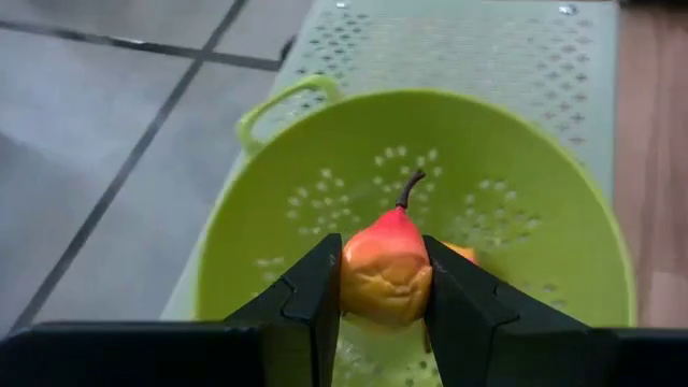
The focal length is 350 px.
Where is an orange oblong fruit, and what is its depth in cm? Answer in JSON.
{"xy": [385, 278], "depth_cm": 8.8}
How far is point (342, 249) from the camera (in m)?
0.096
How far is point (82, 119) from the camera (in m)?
1.955
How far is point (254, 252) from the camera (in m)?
0.154
